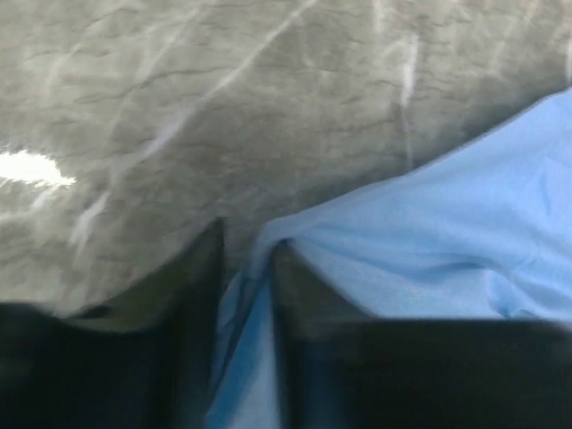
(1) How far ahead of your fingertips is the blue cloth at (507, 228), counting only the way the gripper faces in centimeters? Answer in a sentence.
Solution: The blue cloth lies ahead of the gripper tips, along the gripper axis, by 2.4 cm.
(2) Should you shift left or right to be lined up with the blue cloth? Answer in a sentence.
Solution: To reach the blue cloth, the hand has to go right.
